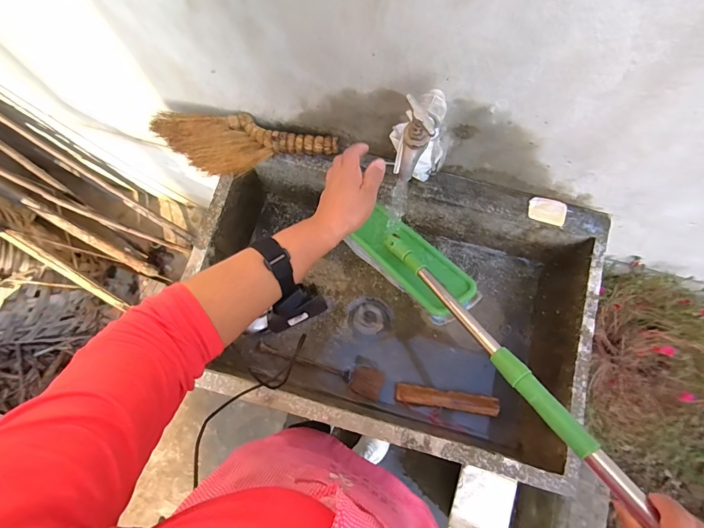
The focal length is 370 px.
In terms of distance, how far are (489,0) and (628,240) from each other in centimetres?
61.8

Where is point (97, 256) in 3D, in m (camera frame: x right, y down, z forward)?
(-0.939, -0.028, 1.362)

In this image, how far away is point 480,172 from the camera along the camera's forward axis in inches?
26.76

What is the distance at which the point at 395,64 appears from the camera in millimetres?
504

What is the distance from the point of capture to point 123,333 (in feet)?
1.018

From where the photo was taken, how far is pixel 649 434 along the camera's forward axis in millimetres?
827

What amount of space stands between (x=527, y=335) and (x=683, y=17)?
63.2 centimetres

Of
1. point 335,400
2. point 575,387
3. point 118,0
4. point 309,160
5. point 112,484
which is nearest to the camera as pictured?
point 112,484

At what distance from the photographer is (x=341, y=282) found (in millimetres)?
889

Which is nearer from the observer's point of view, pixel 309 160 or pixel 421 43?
pixel 421 43

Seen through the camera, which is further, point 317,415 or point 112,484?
point 317,415

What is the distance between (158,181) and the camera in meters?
1.398

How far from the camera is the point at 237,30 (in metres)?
0.526

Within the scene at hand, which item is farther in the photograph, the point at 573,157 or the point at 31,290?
the point at 31,290

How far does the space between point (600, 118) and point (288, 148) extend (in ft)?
1.655

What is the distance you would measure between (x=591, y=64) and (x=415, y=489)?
1.339 m

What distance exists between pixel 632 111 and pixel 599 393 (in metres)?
0.659

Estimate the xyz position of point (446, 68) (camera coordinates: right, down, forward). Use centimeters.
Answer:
(12.5, -25.8, 48.7)

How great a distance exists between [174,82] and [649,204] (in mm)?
882

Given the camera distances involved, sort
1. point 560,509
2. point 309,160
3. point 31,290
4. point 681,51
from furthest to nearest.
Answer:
1. point 31,290
2. point 560,509
3. point 309,160
4. point 681,51

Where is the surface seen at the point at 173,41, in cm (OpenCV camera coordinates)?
(-28.3, -35.3, 58.5)

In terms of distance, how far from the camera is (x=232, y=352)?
83.3 cm

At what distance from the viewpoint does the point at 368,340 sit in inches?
34.18
